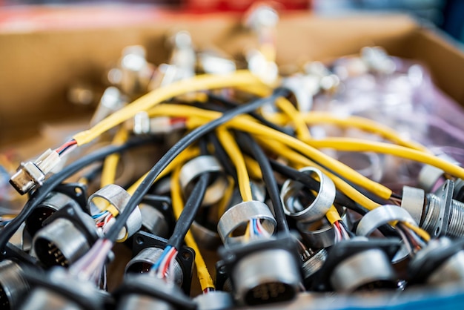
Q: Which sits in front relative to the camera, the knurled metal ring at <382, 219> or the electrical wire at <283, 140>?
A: the knurled metal ring
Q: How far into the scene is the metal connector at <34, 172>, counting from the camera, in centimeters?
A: Depth: 30 centimeters.
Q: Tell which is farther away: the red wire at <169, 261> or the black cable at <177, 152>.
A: The black cable is the farther one.
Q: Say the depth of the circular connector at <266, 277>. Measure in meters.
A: It's roughly 0.25 meters from the lens.
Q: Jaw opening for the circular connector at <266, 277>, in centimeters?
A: 3 centimeters or so.
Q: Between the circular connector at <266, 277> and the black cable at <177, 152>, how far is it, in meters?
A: The distance is about 0.09 meters.
